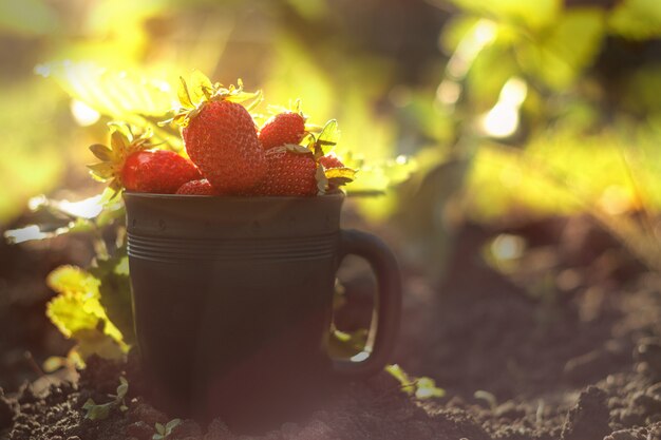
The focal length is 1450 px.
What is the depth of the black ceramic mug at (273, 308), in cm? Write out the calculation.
Edges: (133, 308), (400, 308)
Real size ≈ 10.1 cm
Size in the image = 400 - 133 = 267 px
Depth = focal length × real size / size in the image = 1450 × 10.1 / 267 = 54.9 cm
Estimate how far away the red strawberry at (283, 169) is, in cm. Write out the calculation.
Edges: (256, 189), (317, 189)
Real size ≈ 2.3 cm
Size in the image = 317 - 256 = 61 px
Depth = focal length × real size / size in the image = 1450 × 2.3 / 61 = 54.7 cm
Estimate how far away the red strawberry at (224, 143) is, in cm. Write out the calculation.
Edges: (218, 84), (219, 193)
Real size ≈ 4.0 cm
Size in the image = √((219 - 218)² + (193 - 84)²) = 109 px
Depth = focal length × real size / size in the image = 1450 × 4.0 / 109 = 53.2 cm
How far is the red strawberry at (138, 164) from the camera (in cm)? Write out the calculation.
Edges: (88, 169), (200, 173)
Real size ≈ 4.3 cm
Size in the image = √((200 - 88)² + (173 - 169)²) = 112 px
Depth = focal length × real size / size in the image = 1450 × 4.3 / 112 = 55.7 cm
